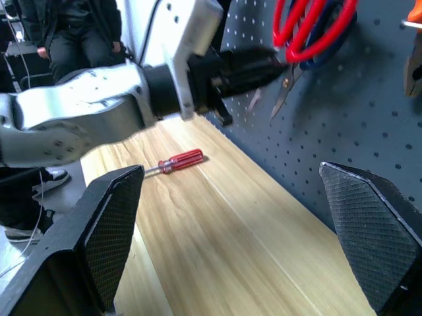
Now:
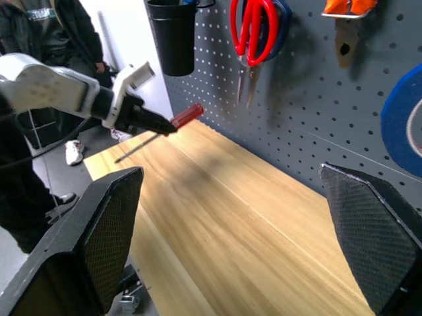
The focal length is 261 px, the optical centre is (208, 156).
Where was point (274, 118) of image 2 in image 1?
[298, 137]
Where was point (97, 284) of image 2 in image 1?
on the gripper
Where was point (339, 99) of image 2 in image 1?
[390, 132]
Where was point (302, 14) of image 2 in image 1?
[365, 21]
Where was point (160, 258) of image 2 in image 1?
[140, 279]
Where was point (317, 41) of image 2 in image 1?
[377, 58]
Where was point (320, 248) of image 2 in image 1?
[332, 304]
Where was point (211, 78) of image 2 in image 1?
hidden
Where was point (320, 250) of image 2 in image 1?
[331, 307]
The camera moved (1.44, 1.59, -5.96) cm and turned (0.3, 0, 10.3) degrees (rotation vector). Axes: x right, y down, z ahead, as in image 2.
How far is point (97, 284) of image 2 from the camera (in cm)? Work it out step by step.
Match in image 1: it moves with the camera, so can't triangulate
Depth ≈ 6.5 cm
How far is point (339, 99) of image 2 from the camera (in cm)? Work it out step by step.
Match in image 1: (390, 132)
Lens distortion: small
Without the rotation = (390, 132) rotated by (-0.3, 0, -10.3) degrees = (383, 101)
Disparity in x = 383 - 339 = 44 px
Pixels from centre = 383 - 208 = 175 px
Depth = (focal length * move right - pixels from centre * move ahead) / disparity = (261 * 1.44 - 175 * (-5.96)) / 44 = (375.84 - (-1043)) / 44 = 1418.84 / 44 = 32.2 cm
